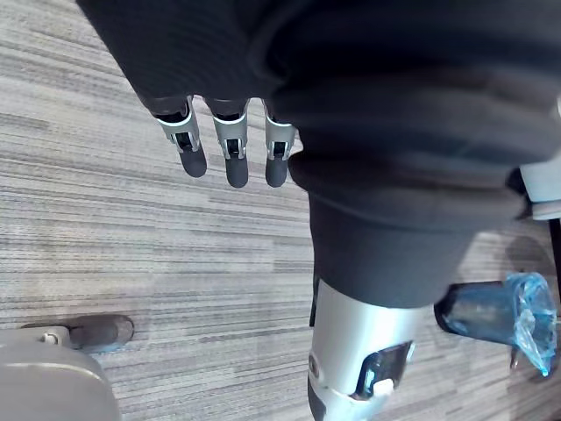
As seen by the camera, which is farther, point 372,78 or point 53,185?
point 53,185

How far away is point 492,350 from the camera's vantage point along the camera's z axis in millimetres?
1094

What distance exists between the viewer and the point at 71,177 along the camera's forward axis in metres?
0.498

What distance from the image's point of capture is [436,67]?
47 mm

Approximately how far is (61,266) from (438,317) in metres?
1.093

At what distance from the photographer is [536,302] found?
2.831 ft

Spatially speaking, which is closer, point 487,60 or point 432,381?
point 487,60

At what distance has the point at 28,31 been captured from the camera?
485 millimetres

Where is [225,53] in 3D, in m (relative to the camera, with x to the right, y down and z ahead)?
(-0.015, -0.040, 0.065)

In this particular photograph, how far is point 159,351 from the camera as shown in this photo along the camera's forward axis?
53.2 cm

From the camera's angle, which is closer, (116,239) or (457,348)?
(116,239)

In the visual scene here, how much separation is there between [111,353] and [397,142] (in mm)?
623

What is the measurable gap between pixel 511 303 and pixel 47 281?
1129mm

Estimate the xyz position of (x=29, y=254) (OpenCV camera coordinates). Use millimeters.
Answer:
(-446, 62, 460)

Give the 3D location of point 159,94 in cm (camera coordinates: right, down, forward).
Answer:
(-4.2, -4.1, 8.7)

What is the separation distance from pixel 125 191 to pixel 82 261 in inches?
5.92

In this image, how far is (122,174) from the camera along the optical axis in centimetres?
53.4

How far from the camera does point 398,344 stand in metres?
0.081

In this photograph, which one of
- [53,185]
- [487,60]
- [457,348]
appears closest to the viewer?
[487,60]

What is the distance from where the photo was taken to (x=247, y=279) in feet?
2.065

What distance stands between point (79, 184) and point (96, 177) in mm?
31

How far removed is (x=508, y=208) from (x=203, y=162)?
171 mm

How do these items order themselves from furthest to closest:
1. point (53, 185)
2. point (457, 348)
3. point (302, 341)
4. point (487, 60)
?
point (457, 348), point (302, 341), point (53, 185), point (487, 60)
